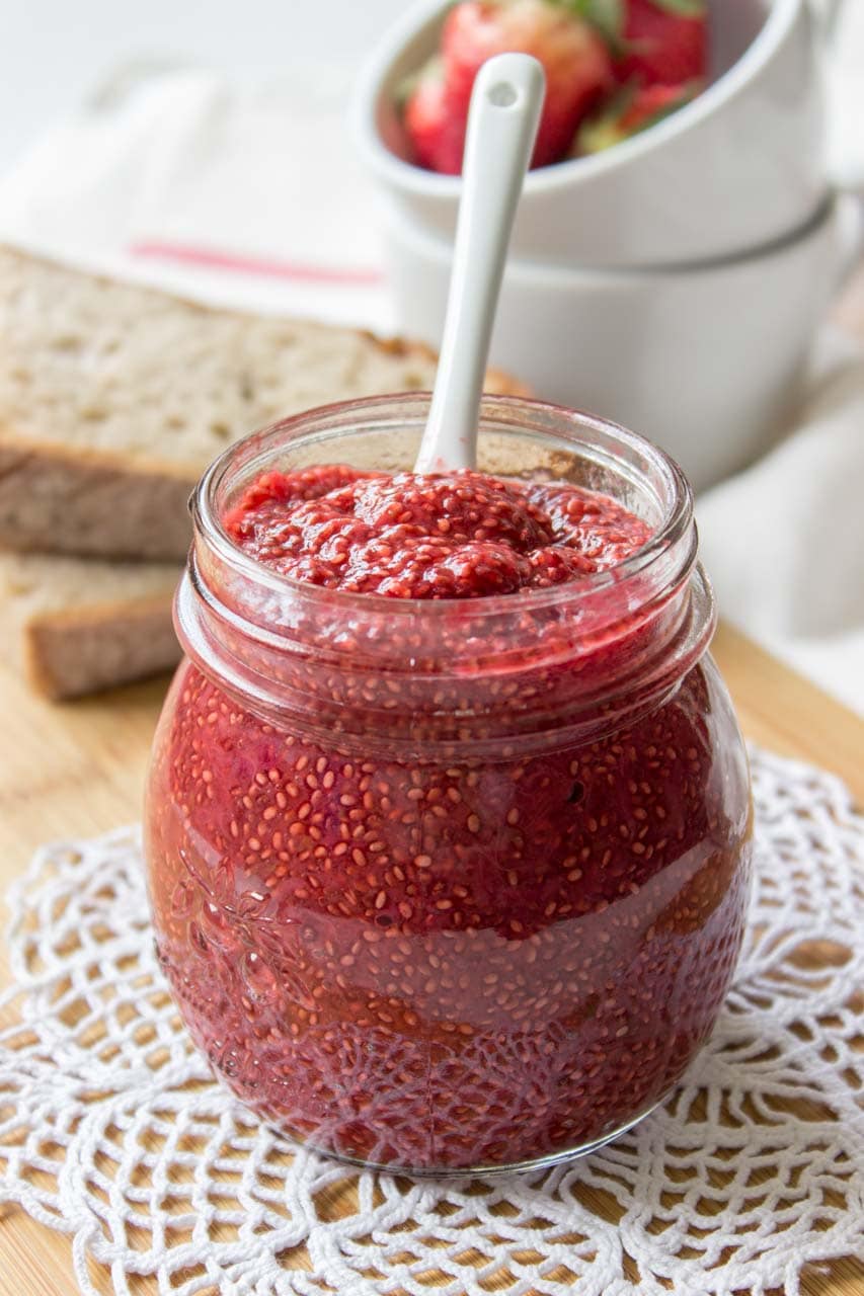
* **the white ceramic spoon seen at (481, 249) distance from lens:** 37 centimetres
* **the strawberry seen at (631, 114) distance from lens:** 52 centimetres
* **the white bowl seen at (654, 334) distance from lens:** 51 centimetres
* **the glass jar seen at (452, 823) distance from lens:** 32 centimetres
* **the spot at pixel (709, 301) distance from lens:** 51 centimetres
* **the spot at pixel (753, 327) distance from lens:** 52 centimetres
